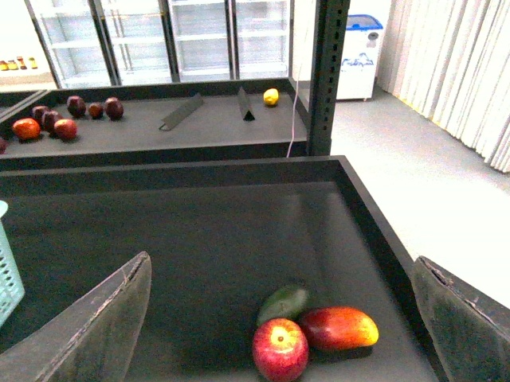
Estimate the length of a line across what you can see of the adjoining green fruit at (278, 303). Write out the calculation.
True size ≈ 8.0 cm
Edges: (261, 307), (308, 298)
Apparent size = √((308 - 261)² + (307 - 298)²) = 48 px
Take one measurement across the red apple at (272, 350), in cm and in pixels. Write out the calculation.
True size ≈ 7.5 cm
Edges: (253, 350), (307, 350)
Apparent size = 307 - 253 = 54 px
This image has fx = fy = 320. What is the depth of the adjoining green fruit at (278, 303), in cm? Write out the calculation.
Depth = focal length · true size / apparent size = 320 · 8.0 / 48 = 53.3 cm
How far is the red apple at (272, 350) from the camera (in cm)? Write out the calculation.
Depth = focal length · true size / apparent size = 320 · 7.5 / 54 = 44.4 cm
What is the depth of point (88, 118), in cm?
133.9
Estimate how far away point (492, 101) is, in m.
2.275
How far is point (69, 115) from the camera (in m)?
1.355
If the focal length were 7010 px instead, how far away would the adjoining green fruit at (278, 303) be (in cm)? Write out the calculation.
Depth = focal length · true size / apparent size = 7010 · 8.0 / 48 = 1168.3 cm
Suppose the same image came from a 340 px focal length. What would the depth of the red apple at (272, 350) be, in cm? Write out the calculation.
Depth = focal length · true size / apparent size = 340 · 7.5 / 54 = 47.2 cm
